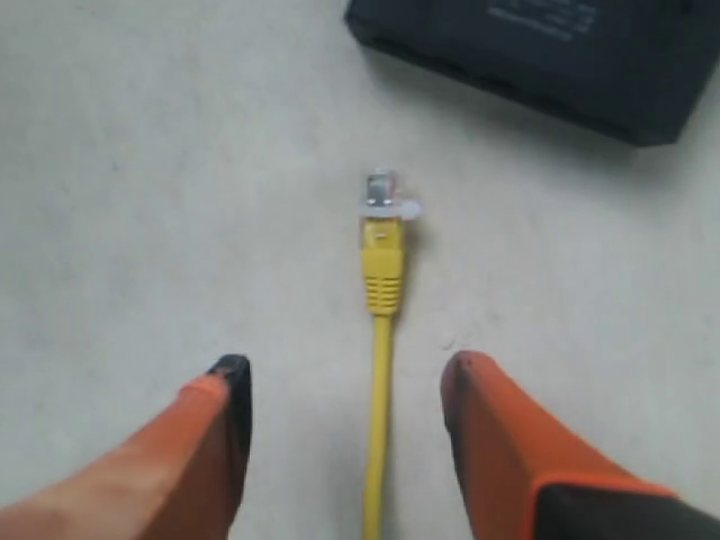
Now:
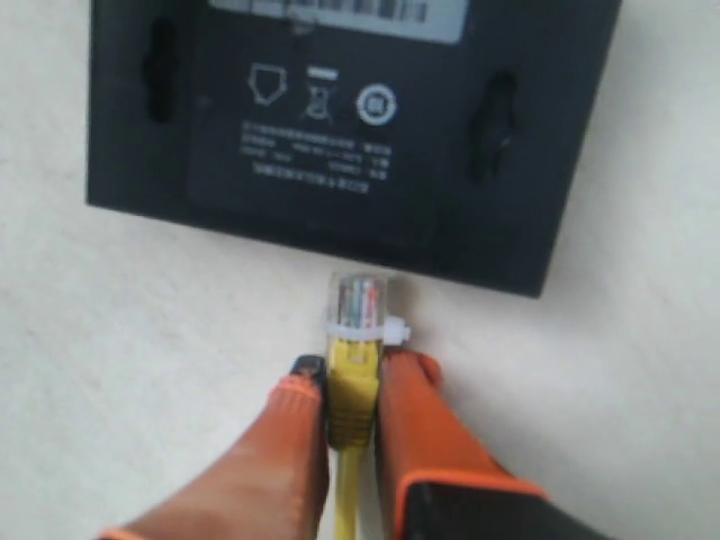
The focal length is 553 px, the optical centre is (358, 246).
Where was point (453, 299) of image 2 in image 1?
[576, 186]
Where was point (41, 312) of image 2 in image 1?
[247, 86]
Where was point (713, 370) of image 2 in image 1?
out of view
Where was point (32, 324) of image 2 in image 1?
[234, 93]
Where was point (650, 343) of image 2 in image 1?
[705, 264]
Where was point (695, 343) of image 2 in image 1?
out of view
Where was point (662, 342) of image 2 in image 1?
[713, 266]
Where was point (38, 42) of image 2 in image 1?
out of view
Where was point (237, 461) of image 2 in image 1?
on the gripper
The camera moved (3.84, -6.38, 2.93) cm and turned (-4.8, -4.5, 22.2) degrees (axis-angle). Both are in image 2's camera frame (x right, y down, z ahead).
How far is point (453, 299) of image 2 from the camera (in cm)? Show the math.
In image 1: (576, 186)
Lens distortion: small
Corrected for the turn = (576, 186) rotated by (4.8, 4.5, -22.2) degrees = (581, 46)
Disparity in y = 46 − 299 = -253 px
Pixels from centre = 46 − 246 = -200 px
Depth = (focal length × move down − pixels from centre × move ahead) ÷ disparity = (553 × (-6.38) − (-200) × 2.93) ÷ (-253) = (-3528.14 − (-586)) ÷ (-253) = -2942.14 ÷ (-253) = 11.6 cm
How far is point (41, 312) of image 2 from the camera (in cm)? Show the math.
In image 1: (247, 86)
Lens distortion: small
Corrected for the turn = (247, 86) rotated by (4.8, 4.5, -22.2) degrees = (227, 85)
Disparity in y = 85 − 312 = -227 px
Pixels from centre = 85 − 246 = -161 px
Depth = (focal length × move down − pixels from centre × move ahead) ÷ disparity = (553 × (-6.38) − (-161) × 2.93) ÷ (-227) = (-3528.14 − (-471.73)) ÷ (-227) = -3056.41 ÷ (-227) = 13.5 cm
